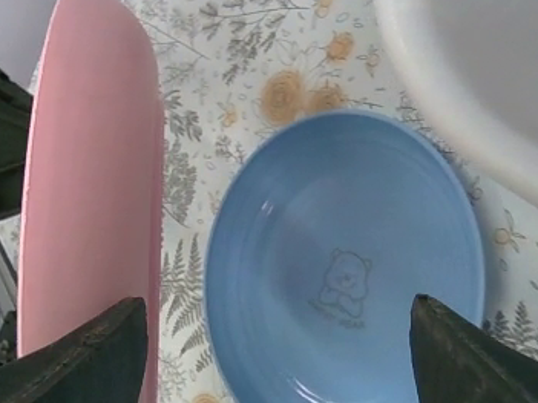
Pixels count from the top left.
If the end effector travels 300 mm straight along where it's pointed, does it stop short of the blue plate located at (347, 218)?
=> No
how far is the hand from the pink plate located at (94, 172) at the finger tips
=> ~58 mm
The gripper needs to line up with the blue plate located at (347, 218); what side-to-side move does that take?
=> Right 39 mm
